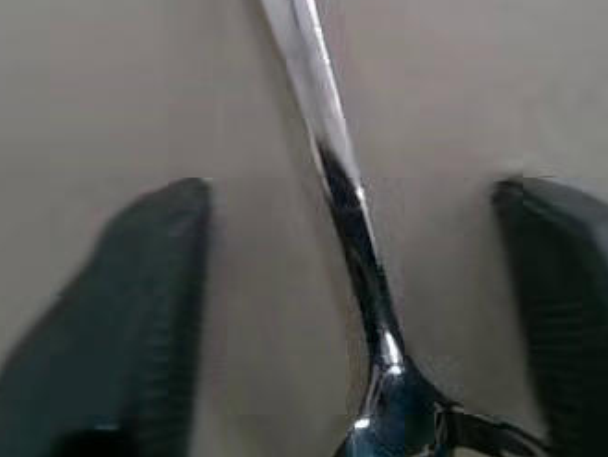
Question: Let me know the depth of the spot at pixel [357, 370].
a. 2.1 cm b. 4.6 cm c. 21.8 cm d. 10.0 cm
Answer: d

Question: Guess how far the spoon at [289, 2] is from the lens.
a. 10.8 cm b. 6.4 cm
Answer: a

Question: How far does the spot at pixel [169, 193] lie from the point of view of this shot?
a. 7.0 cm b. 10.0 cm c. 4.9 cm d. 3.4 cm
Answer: b

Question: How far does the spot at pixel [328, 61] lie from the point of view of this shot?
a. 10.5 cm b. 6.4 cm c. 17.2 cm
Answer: a

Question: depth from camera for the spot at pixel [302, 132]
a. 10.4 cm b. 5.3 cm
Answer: a

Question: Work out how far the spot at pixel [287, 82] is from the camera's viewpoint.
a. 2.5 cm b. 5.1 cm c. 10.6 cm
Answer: c

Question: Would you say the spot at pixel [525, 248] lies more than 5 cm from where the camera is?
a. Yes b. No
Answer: a

